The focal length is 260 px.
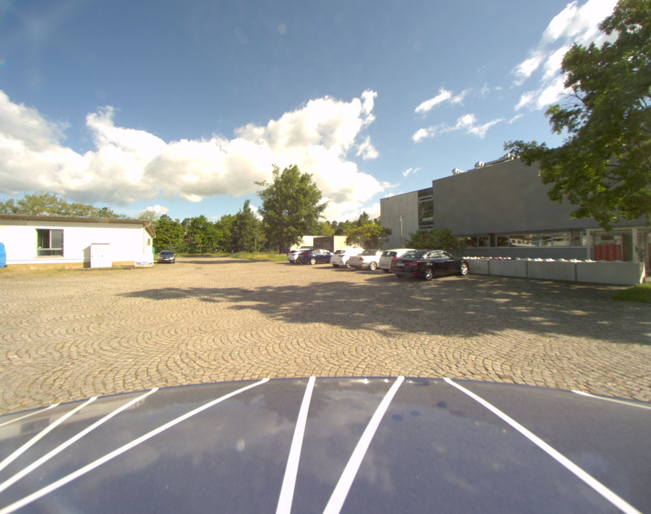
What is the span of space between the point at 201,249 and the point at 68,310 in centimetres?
6672

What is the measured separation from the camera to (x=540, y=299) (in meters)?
8.70

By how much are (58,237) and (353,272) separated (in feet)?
76.9

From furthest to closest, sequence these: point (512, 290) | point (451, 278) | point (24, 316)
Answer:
point (451, 278) > point (512, 290) > point (24, 316)

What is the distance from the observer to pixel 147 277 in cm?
1618

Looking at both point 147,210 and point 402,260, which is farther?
point 147,210

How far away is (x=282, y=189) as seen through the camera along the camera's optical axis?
30689mm

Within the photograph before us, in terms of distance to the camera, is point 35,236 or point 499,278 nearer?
point 499,278

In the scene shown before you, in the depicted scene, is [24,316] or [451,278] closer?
[24,316]

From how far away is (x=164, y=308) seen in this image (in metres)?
8.14

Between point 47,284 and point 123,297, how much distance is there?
6752mm

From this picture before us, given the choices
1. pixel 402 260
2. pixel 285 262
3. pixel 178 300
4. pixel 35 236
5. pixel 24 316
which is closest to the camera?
pixel 24 316

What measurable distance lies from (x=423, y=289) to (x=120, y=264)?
24.5 metres

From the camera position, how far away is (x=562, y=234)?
2028 cm

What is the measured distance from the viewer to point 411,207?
104 ft

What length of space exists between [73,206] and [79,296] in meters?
65.7

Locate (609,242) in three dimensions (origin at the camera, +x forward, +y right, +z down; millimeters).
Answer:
(13659, 13964, -741)

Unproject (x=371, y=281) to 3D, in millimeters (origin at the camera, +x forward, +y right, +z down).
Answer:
(13444, 2306, 1234)

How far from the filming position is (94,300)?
9052 millimetres

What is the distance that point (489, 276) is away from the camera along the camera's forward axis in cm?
1404

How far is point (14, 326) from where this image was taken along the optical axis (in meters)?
5.83

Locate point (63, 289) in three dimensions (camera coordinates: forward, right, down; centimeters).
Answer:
(1128, -1180, 144)

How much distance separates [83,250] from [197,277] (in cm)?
1236
